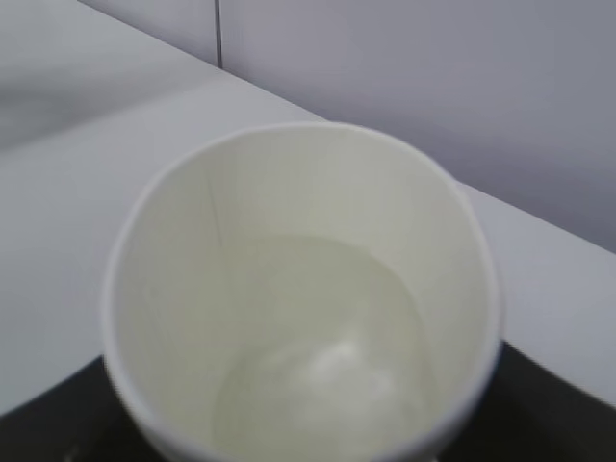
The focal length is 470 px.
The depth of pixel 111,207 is 26.7 cm.
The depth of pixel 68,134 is 33.1 cm.
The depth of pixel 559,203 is 28.9 cm.
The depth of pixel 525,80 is 27.2 cm.
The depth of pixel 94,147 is 31.7 cm.
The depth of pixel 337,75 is 36.2 cm.
